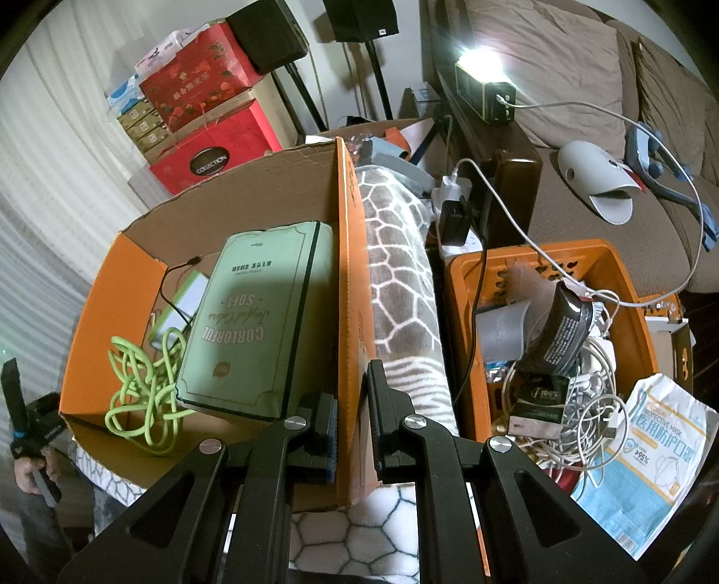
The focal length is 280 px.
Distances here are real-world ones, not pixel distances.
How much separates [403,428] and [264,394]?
7.0cm

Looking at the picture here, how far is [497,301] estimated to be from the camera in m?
0.320

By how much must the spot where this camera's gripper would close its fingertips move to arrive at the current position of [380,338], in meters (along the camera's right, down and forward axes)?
(0.019, -0.008, 0.073)

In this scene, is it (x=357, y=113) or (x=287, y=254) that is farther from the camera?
(x=357, y=113)

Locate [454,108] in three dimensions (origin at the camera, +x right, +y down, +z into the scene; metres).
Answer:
(0.205, -0.385, 0.432)

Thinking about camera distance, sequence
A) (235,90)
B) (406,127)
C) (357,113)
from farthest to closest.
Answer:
(357,113), (406,127), (235,90)

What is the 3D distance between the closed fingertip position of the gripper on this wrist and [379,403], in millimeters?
40

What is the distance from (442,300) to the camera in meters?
0.319

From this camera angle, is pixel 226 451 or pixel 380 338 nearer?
pixel 226 451

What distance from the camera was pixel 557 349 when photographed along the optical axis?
0.213 meters

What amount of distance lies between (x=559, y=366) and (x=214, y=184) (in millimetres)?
389

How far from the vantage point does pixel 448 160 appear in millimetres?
538

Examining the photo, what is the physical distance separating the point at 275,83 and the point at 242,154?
0.358 meters

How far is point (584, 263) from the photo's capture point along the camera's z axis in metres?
0.267

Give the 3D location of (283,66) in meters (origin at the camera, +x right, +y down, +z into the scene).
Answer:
(-0.231, -0.767, 0.649)

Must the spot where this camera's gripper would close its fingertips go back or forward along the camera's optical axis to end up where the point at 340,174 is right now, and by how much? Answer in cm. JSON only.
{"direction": "forward", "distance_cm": 4.0}

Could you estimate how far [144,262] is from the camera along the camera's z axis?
28.5 centimetres

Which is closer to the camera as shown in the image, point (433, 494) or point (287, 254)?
point (433, 494)

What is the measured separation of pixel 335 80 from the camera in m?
0.775

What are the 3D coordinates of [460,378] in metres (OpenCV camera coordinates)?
(0.107, 0.079, 0.253)

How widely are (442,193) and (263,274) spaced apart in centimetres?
38.1

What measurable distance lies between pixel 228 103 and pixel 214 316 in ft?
2.146

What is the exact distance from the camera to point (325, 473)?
2.55 inches

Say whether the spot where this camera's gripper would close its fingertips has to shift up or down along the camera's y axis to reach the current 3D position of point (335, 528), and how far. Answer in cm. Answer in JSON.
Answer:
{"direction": "down", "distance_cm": 11.6}

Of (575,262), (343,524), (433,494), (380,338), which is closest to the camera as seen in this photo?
(433,494)

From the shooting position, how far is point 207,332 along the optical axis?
0.470ft

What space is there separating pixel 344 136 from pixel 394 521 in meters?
0.763
